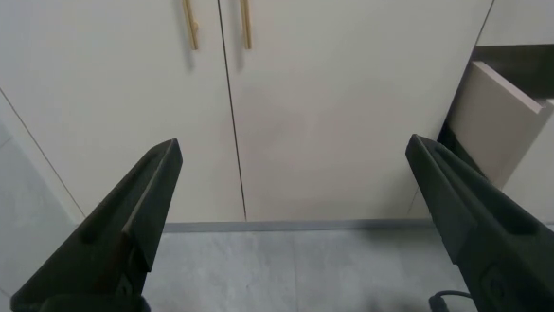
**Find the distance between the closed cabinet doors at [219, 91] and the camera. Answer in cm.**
53.0 cm

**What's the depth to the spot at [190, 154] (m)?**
0.614 m

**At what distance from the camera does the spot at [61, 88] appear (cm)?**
51.8 cm

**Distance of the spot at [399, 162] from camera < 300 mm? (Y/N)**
N

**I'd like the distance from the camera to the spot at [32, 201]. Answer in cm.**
60.7 cm

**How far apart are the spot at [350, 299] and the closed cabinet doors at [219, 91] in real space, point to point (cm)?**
55.8 cm

